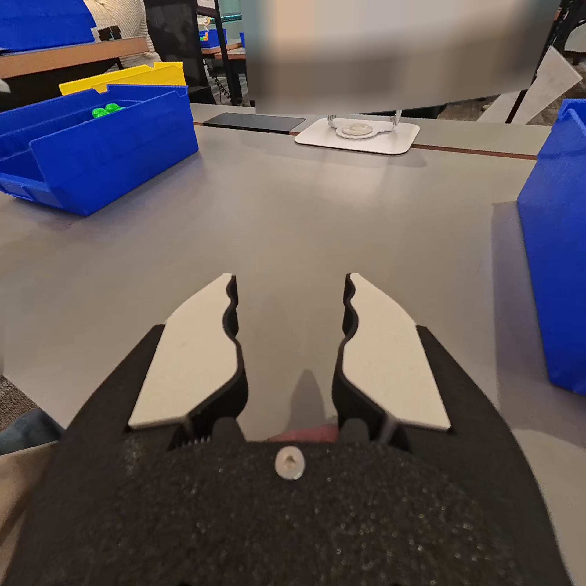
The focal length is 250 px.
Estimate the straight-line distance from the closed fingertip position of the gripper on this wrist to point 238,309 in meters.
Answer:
0.11

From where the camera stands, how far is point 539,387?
0.17 meters

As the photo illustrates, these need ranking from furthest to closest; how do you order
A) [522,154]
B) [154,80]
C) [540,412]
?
[154,80], [522,154], [540,412]

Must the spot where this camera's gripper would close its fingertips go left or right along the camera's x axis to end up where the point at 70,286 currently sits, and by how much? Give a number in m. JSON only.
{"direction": "left", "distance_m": 0.242}

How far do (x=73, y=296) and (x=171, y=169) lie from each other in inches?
12.19

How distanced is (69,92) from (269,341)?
769 millimetres

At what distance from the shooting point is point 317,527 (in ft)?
0.14

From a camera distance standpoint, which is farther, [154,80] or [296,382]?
[154,80]

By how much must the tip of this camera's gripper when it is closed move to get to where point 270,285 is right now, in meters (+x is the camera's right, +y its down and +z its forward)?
(-0.023, 0.002, 0.107)

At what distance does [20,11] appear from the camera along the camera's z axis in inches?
22.69

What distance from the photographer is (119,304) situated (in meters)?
0.25

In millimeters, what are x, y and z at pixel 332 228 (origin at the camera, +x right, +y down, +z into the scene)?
(50, -80, 306)

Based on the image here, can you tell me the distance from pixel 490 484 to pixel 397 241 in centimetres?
26.5

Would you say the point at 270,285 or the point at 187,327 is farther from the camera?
the point at 270,285

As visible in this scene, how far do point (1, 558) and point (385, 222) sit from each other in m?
0.42

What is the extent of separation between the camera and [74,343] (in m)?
0.22

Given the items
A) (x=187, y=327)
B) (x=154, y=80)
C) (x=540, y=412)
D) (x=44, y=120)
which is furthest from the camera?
(x=154, y=80)

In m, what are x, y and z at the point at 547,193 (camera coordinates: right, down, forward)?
(0.246, -0.097, 0.238)

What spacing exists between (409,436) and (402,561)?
0.02 m

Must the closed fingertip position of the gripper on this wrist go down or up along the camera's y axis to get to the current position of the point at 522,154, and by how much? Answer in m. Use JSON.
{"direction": "up", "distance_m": 0.218}

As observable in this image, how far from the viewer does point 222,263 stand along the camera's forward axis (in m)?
0.28

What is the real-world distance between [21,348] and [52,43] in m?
0.89

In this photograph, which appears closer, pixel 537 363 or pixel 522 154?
pixel 537 363

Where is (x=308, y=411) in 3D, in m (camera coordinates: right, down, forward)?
(0.010, 0.082, 0.170)

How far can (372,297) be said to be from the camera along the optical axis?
0.10 meters

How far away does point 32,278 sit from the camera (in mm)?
280

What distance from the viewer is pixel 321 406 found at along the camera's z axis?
0.17 metres
